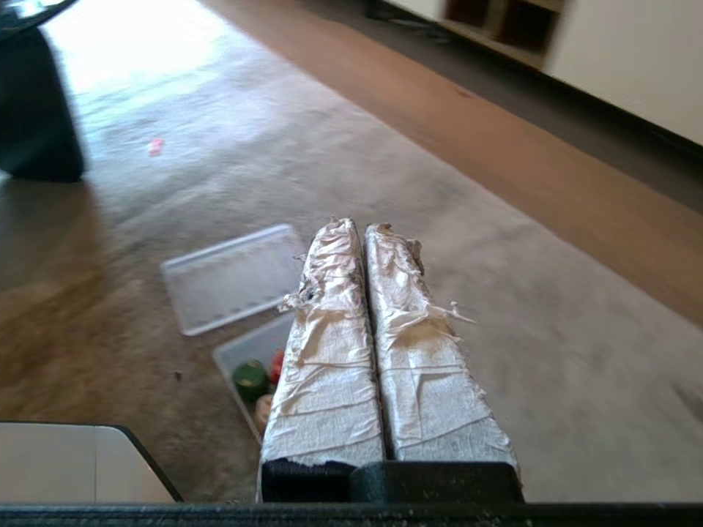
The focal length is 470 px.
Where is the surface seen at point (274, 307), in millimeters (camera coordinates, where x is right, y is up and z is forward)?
(-144, -81, 858)

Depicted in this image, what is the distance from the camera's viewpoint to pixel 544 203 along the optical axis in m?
1.09

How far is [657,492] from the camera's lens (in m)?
0.69

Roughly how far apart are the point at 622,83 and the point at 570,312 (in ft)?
1.95

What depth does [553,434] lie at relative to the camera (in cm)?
74.1

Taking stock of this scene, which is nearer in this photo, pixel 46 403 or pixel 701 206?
pixel 46 403

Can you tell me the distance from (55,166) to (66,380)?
0.54 m

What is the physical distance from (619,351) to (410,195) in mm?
510

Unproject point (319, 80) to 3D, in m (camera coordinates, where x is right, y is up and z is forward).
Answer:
(-0.098, 0.544, 1.400)

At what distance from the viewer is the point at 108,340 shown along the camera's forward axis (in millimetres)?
801

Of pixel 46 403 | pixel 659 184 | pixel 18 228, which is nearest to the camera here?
pixel 46 403

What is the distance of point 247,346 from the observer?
0.76 meters

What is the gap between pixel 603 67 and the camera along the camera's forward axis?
3.710ft

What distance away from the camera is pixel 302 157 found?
115.2cm

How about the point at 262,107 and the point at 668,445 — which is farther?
the point at 262,107

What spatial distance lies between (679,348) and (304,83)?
112.1cm

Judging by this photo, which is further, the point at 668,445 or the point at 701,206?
the point at 701,206

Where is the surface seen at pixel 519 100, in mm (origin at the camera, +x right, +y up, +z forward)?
(473, 462, 1369)

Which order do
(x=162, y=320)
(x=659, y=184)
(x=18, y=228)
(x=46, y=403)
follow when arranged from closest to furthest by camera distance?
(x=46, y=403), (x=162, y=320), (x=18, y=228), (x=659, y=184)

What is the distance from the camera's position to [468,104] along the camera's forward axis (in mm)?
1343

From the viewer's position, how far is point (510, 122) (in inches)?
50.99

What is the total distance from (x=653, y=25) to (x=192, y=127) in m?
1.07

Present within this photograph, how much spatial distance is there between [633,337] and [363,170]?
0.65 metres
